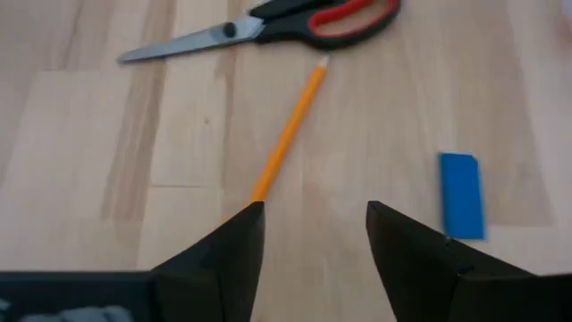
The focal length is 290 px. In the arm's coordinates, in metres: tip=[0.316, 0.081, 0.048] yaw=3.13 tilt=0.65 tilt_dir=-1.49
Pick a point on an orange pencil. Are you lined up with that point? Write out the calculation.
Orange pencil: at (286, 134)
Going straight down, the gripper lands at: (312, 224)
Offset right in the image ≈ -0.016 m
Offset up in the image ≈ 0.054 m
Image right, in the arm's axes = (cos(yaw), sin(yaw)) = (cos(3.13), sin(3.13)) = (-1.000, 0.012)
Image up, in the arm's axes = (-sin(yaw), cos(yaw)) = (-0.012, -1.000)
Move = offset right × image right + offset up × image up = -0.016 × (-1.000, 0.012) + 0.054 × (-0.012, -1.000) = (0.015, -0.054) m
New position = tip + move = (0.316, 0.081) + (0.015, -0.054) = (0.331, 0.027) m
Distance to move = √(0.015² + (-0.054)²) = 0.056 m
Lined up (within 0.02 m)? 0.056 ≥ 0.02, so no
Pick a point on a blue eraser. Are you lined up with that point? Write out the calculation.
Blue eraser: at (460, 194)
Going straight down, the gripper lands at: (312, 224)
Offset right in the image ≈ 0.083 m
Offset up in the image ≈ 0.016 m
Image right, in the arm's axes = (cos(yaw), sin(yaw)) = (cos(3.13), sin(3.13)) = (-1.000, 0.012)
Image up, in the arm's axes = (-sin(yaw), cos(yaw)) = (-0.012, -1.000)
Move = offset right × image right + offset up × image up = 0.083 × (-1.000, 0.012) + 0.016 × (-0.012, -1.000) = (-0.083, -0.015) m
New position = tip + move = (0.316, 0.081) + (-0.083, -0.015) = (0.233, 0.066) m
Distance to move = √((-0.083)² + (-0.015)²) = 0.084 m
Lined up (within 0.02 m)? 0.084 ≥ 0.02, so no
